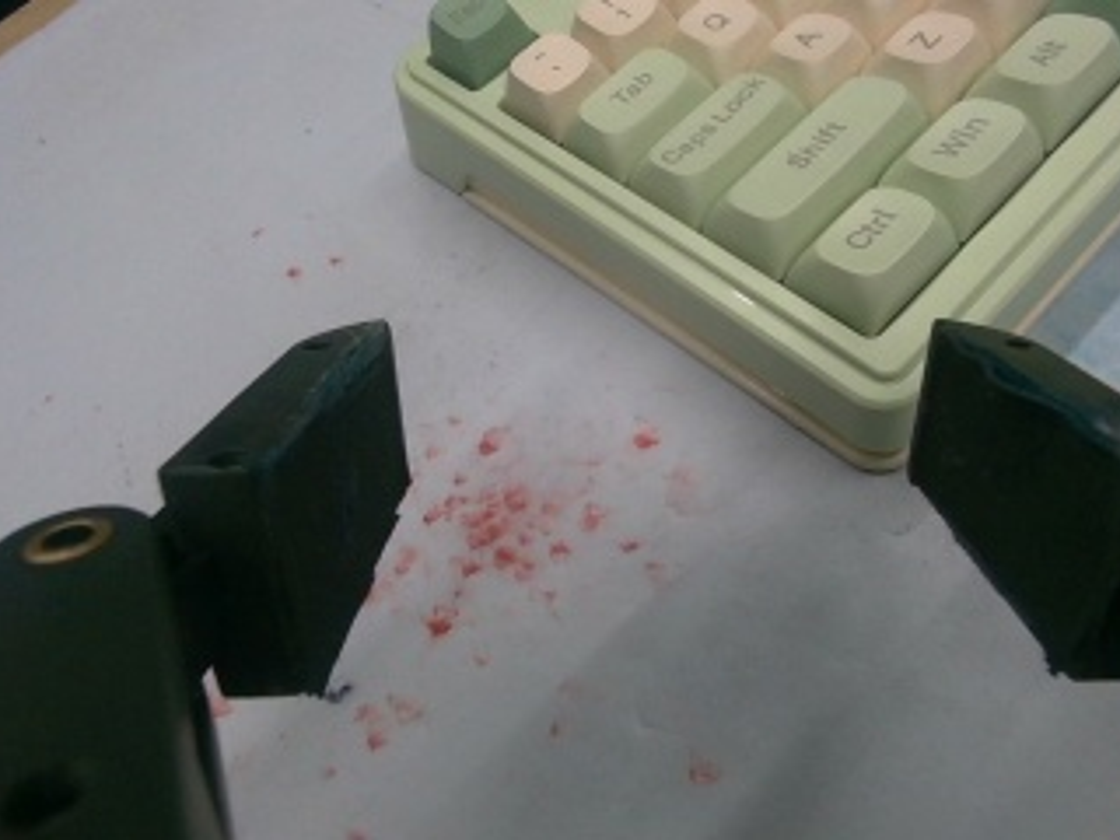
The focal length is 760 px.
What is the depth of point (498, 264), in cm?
17.8
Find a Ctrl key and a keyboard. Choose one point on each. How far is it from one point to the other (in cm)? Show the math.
Ctrl key: pixel (883, 246), depth: about 11.7 cm
Keyboard: pixel (824, 173), depth: about 12.6 cm
Offset across the image: about 1.6 cm
Depth offset = 12.6 - 11.7 = 0.9 cm
Straight-line distance = sqrt(offset across the image^2 + depth offset^2) = sqrt(1.6^2 + 0.9^2) = 1.8 cm
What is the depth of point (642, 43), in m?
0.153
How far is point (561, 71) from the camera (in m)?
0.150
